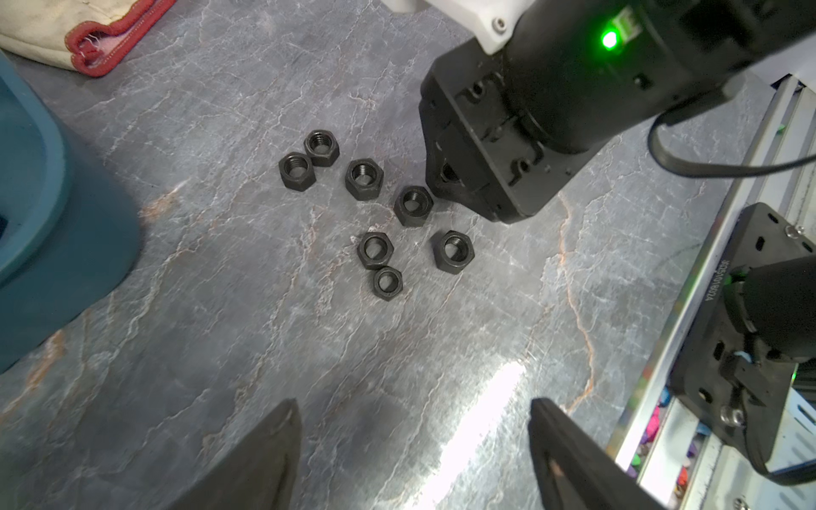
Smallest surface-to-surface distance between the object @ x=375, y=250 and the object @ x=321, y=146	2.2 in
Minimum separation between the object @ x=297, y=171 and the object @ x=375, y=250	2.0 in
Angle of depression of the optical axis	70 degrees
